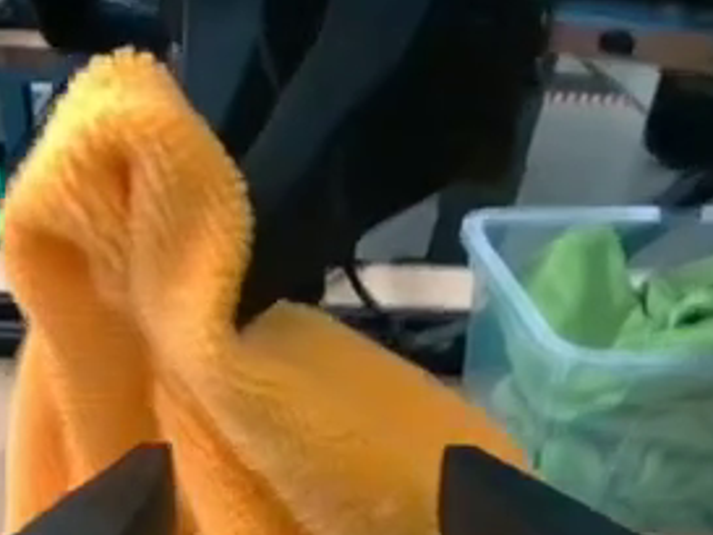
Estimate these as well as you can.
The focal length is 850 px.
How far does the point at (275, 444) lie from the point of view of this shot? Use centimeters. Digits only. 11.6
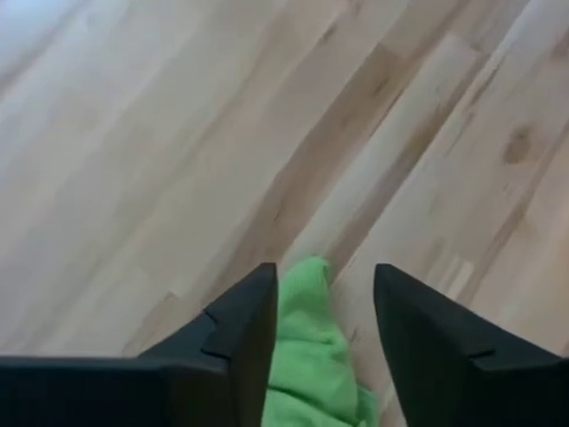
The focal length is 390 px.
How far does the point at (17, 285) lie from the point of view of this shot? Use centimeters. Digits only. 30.0
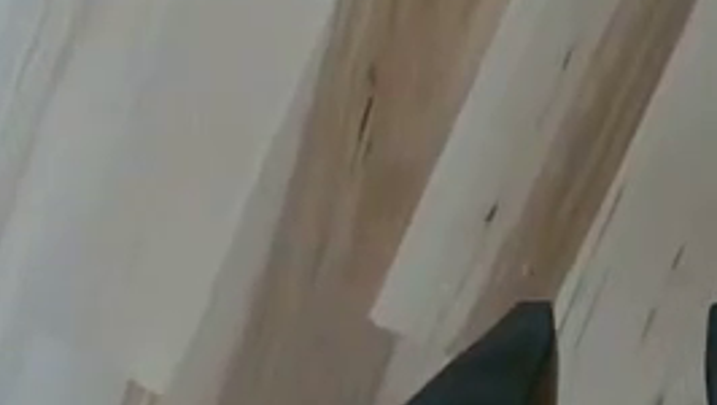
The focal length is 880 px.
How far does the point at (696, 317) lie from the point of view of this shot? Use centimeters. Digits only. 21.4
